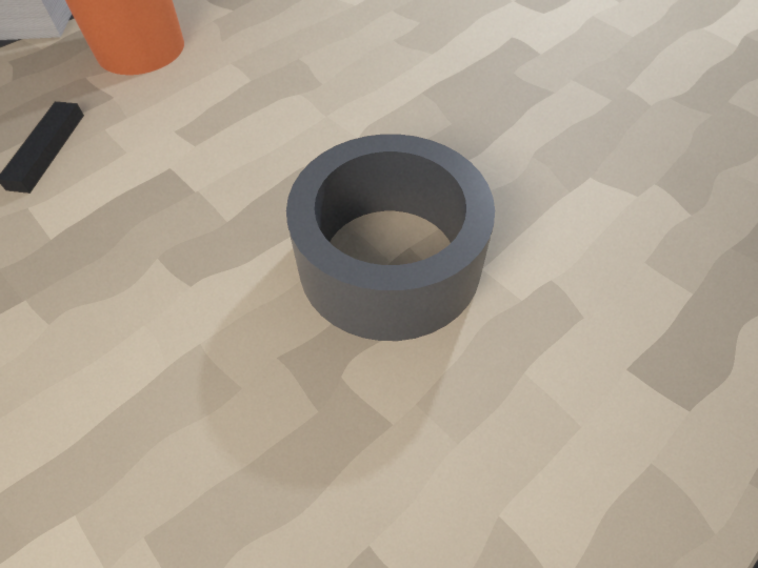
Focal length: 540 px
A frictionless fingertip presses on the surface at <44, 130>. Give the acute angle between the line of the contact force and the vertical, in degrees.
Approx. 0°.
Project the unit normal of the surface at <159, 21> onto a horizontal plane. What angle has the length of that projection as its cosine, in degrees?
Approx. 1°.
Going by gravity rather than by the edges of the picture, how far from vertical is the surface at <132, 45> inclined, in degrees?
Approx. 2°.
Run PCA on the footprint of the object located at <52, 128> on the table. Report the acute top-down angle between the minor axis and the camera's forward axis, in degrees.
Approx. 81°.
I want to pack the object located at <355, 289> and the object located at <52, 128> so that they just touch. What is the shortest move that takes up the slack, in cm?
Approx. 18.2 centimetres.
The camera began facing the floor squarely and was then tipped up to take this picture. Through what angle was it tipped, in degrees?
Approx. 34°.
